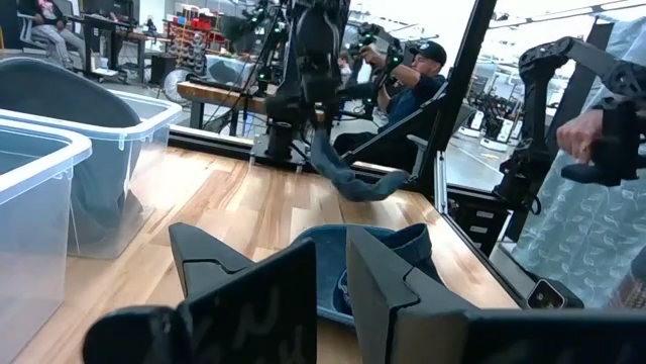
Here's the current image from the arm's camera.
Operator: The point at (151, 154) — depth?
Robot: Approximately 38.2 cm
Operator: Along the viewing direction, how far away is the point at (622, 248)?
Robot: Approximately 206.1 cm
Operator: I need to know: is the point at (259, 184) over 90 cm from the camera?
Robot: Nope
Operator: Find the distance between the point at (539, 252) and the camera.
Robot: Approximately 253.0 cm
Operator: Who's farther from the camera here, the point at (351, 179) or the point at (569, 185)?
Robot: The point at (569, 185)
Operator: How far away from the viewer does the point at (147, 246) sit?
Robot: Approximately 39.8 cm
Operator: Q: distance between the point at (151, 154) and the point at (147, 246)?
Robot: Approximately 11.3 cm
